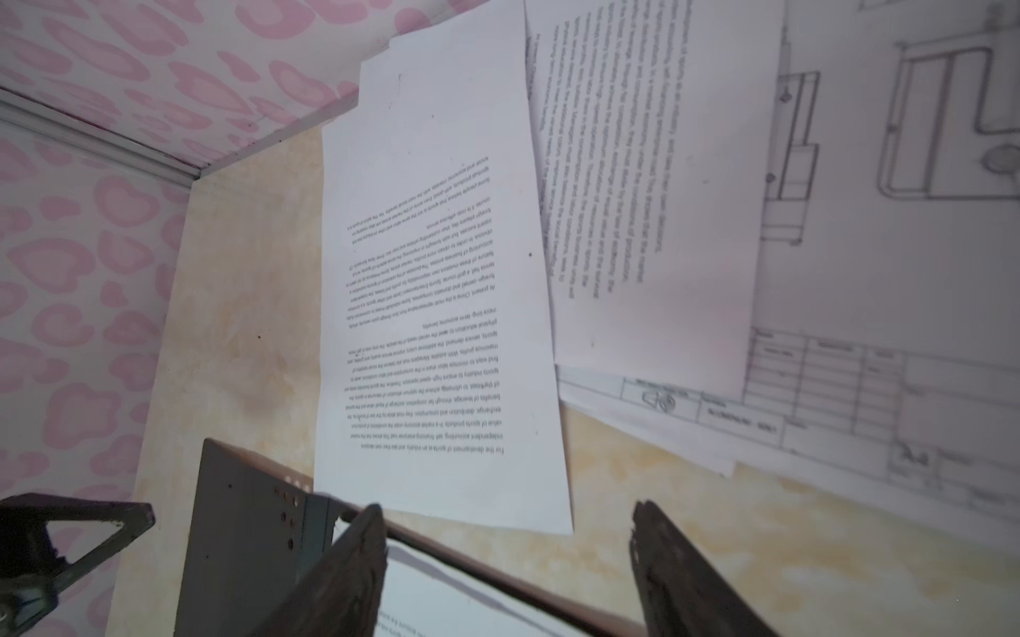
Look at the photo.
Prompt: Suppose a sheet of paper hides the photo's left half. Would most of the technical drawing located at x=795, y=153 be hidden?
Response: no

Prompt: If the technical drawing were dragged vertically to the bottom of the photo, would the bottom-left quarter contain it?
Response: no

